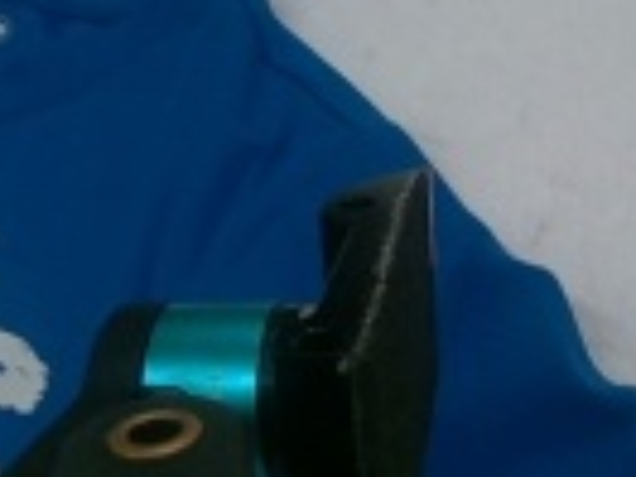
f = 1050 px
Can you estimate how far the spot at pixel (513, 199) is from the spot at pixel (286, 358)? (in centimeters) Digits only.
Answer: 13.2
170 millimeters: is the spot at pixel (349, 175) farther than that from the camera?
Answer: yes
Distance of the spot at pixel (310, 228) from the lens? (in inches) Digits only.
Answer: 8.2
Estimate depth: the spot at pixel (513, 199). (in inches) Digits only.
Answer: 8.1
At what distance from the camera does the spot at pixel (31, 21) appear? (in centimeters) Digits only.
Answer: 29.3
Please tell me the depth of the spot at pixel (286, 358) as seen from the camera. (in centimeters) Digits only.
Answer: 8.2
